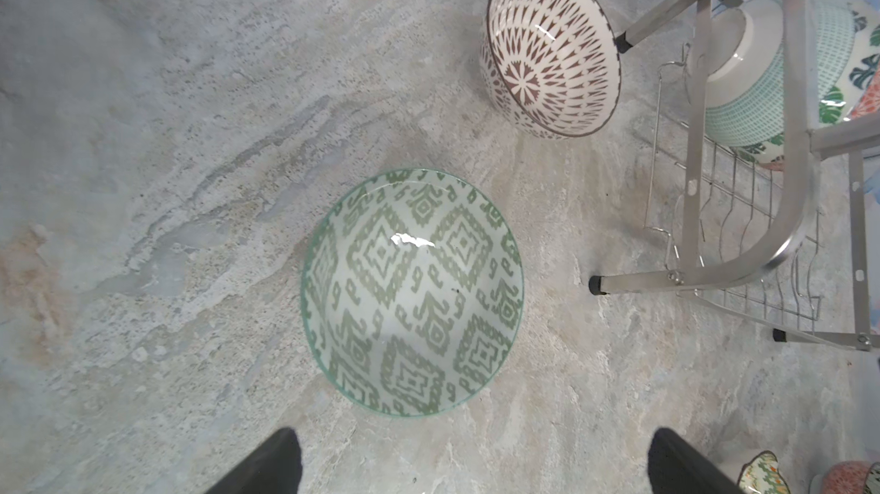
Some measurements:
[request] Side offset from my fingertips to the green-patterned bowl at (413,269)?
[reply] left by 4.0cm
[request] Is the rack at (748,276) positioned to the left or right of the gripper in this frame?
[reply] right
